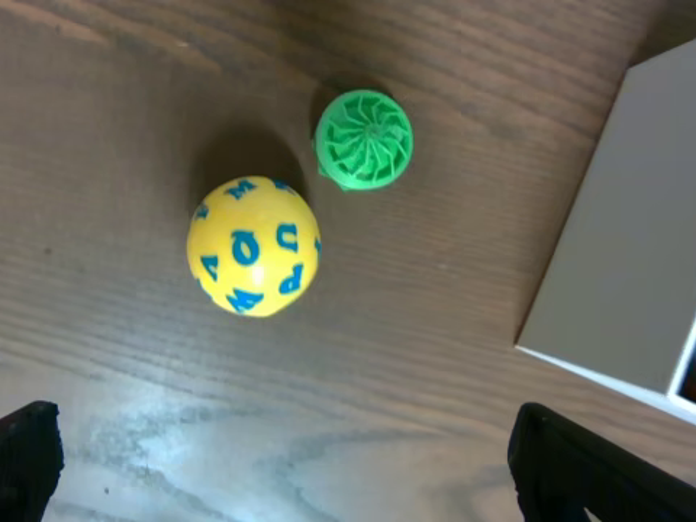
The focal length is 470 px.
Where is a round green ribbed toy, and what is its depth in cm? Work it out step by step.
Pixel: (364, 135)
Edge pixels: (363, 90), (363, 189)
Size in pixels = 189 - 90 = 99 px
True size ~ 5.1 cm
Distance from the camera = focal length * true size / size in pixels = 470 * 5.1 / 99 = 24.2 cm
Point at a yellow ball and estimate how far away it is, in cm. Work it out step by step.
Pixel: (254, 234)
Edge pixels: (205, 197), (300, 292)
Size in pixels = sqrt((300 - 205)**2 + (292 - 197)**2) = 134 px
True size ~ 6.2 cm
Distance from the camera = focal length * true size / size in pixels = 470 * 6.2 / 134 = 21.7 cm
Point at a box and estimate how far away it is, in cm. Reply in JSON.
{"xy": [638, 266], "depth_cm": 21.8}
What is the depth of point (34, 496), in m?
0.086
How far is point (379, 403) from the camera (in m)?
0.276
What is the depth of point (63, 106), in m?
0.250
